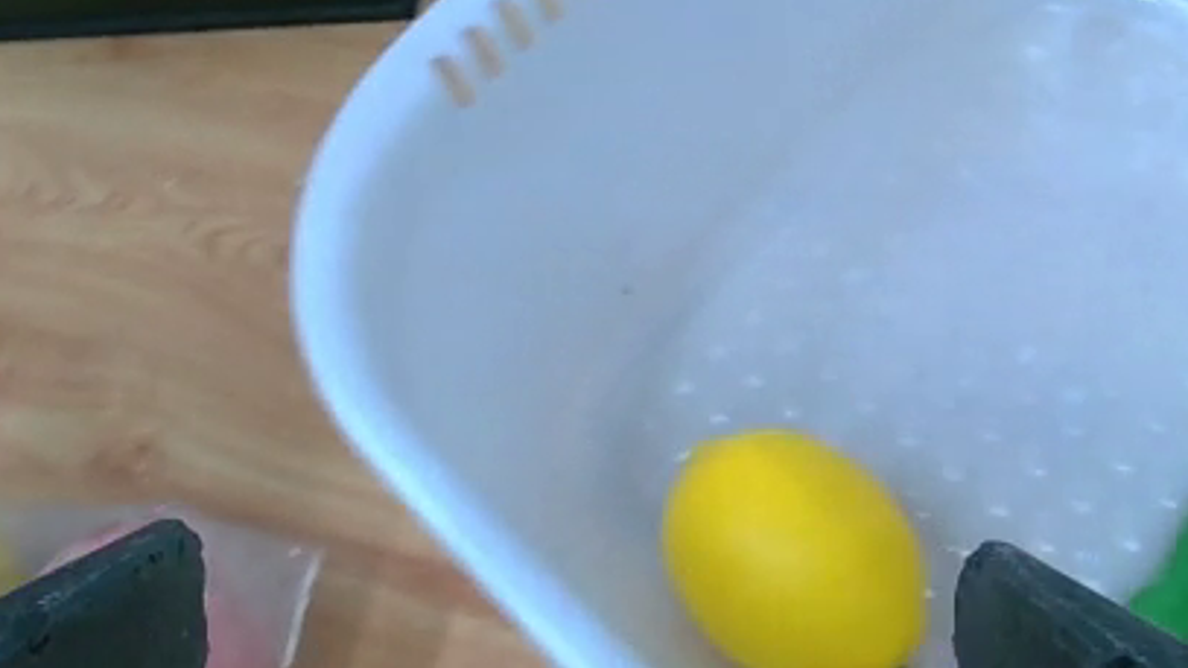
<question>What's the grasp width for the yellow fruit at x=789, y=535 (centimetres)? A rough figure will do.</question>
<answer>8 centimetres</answer>
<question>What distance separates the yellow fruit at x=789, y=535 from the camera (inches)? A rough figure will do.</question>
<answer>14 inches</answer>
